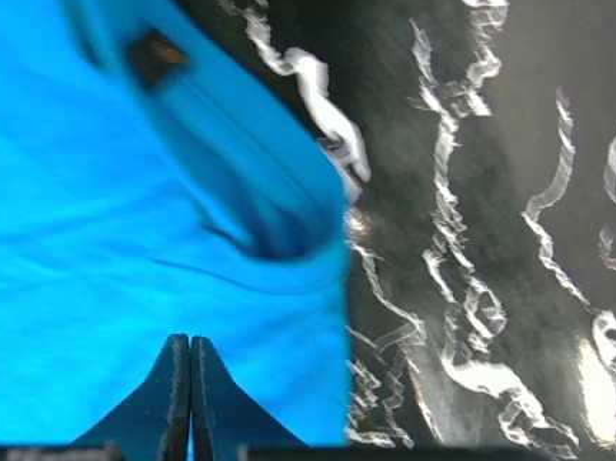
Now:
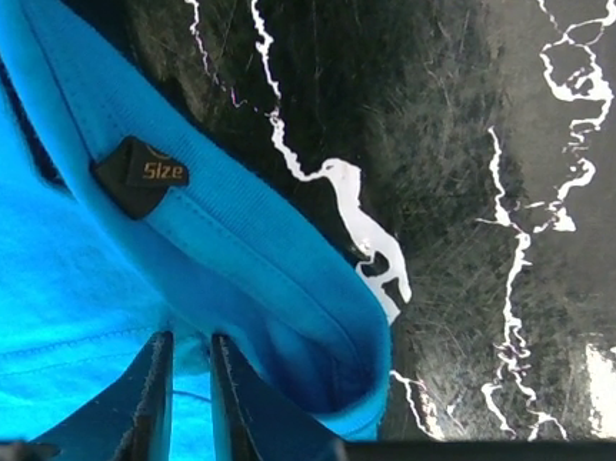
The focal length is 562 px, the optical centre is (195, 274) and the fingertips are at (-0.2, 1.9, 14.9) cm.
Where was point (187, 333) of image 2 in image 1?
[192, 207]
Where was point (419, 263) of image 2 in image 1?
[373, 146]
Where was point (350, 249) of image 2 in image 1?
[319, 134]
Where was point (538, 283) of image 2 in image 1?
[466, 162]
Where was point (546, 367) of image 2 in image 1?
[480, 240]
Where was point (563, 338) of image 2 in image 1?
[490, 213]
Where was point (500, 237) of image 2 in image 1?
[434, 122]
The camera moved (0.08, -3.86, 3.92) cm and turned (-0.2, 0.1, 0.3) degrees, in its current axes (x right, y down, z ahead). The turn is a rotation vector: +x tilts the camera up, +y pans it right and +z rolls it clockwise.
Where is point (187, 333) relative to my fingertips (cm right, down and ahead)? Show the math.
Match in image 1: (192, 207)
Lens distortion: small
Without the rotation = (192, 207) rotated by (0.2, -0.1, -0.3) degrees = (191, 205)
Disparity in y = 205 - 333 = -128 px
Pixels from centre = 205 - 274 = -69 px
Depth = (focal length * move down - pixels from centre * move ahead) / disparity = (562 * (-3.86) - (-69) * 3.92) / (-128) = (-2169.32 - (-270.48)) / (-128) = -1898.84 / (-128) = 14.8 cm
Right of the camera = (x - centre x) * depth / focal length = (187 - 195) * 14.8 / 562 = -0.2 cm
Down from the camera = (y - centre y) * depth / focal length = (333 - 274) * 14.8 / 562 = 1.6 cm
Offset = (right, down, depth) - fingertips = (-0.2, 1.6, 14.8) - (-0.2, 1.9, 14.9) = (0.0, -0.3, -0.1) cm
Would closing now pinch that exact spot? yes
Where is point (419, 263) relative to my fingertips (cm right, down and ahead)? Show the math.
Match in image 1: (373, 146)
Lens distortion: small
Without the rotation = (373, 146) rotated by (0.2, -0.1, -0.3) degrees = (371, 143)
Disparity in y = 143 - 263 = -120 px
Pixels from centre = 143 - 274 = -131 px
Depth = (focal length * move down - pixels from centre * move ahead) / disparity = (562 * (-3.86) - (-131) * 3.92) / (-120) = (-2169.32 - (-513.52)) / (-120) = -1655.8 / (-120) = 13.8 cm
Right of the camera = (x - centre x) * depth / focal length = (419 - 195) * 13.8 / 562 = 5.5 cm
Down from the camera = (y - centre y) * depth / focal length = (263 - 274) * 13.8 / 562 = -0.3 cm
Offset = (right, down, depth) - fingertips = (5.5, -0.3, 13.8) - (-0.2, 1.9, 14.9) = (5.7, -2.2, -1.1) cm
Would closing now pinch that exact spot? no
